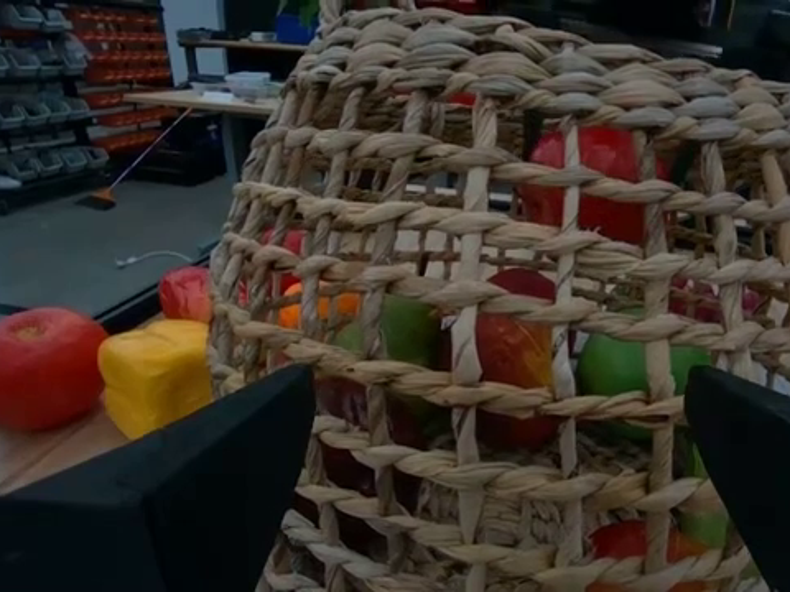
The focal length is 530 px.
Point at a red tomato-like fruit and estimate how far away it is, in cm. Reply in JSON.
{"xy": [33, 383], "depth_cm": 31.4}
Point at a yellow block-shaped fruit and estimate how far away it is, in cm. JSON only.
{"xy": [153, 356], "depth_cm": 30.5}
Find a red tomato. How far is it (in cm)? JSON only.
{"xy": [186, 282], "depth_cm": 42.2}
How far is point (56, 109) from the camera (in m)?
3.716
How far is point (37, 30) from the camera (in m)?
3.542
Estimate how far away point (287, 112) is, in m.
0.143
